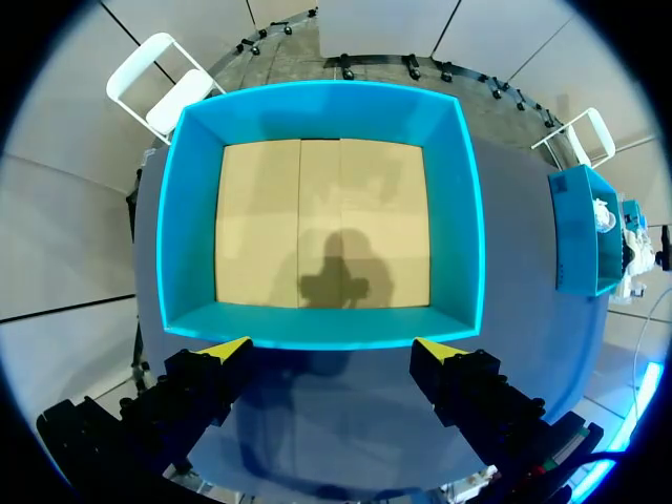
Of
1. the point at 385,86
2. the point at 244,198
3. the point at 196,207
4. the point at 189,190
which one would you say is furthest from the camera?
the point at 244,198

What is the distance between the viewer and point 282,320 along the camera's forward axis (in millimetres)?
271

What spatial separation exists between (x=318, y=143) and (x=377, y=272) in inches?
9.20

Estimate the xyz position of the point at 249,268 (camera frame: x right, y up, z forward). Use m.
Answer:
(-0.135, -0.018, 0.338)

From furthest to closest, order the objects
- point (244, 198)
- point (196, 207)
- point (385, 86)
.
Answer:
point (244, 198) → point (196, 207) → point (385, 86)

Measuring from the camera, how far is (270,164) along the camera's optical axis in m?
0.34

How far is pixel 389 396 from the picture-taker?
0.34 m

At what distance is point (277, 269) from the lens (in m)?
0.34

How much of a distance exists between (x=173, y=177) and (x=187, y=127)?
0.257 ft

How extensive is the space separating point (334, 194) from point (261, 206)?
0.12 metres

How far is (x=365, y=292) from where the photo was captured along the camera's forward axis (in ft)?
1.11

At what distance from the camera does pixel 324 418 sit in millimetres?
343

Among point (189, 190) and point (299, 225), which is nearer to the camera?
point (189, 190)

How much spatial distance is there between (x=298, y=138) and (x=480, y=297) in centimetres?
35.6

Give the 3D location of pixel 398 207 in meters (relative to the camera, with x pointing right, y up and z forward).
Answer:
(0.103, 0.080, 0.340)

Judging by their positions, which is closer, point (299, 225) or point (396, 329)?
point (396, 329)

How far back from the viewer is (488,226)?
34.6 centimetres

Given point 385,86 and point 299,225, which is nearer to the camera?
point 385,86

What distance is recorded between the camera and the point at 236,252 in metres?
0.34

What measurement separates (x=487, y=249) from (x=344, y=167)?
301 mm

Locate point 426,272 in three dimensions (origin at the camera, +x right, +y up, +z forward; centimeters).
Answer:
(15.2, -2.5, 34.2)

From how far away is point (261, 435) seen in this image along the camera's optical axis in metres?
0.34

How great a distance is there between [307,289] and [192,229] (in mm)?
196
